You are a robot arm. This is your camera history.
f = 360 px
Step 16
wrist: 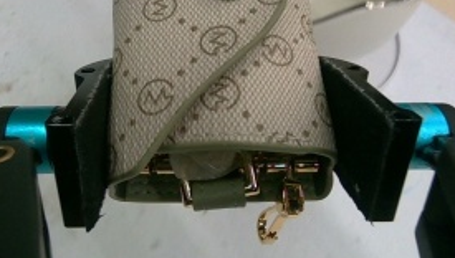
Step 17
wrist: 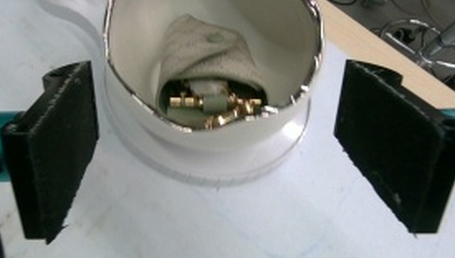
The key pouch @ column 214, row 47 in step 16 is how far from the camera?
I'd say 91 millimetres.
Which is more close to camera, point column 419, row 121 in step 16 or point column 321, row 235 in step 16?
The closer one is point column 419, row 121 in step 16.
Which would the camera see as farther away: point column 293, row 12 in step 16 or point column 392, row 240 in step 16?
That's point column 392, row 240 in step 16.
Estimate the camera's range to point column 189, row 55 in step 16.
Close to 90 millimetres.
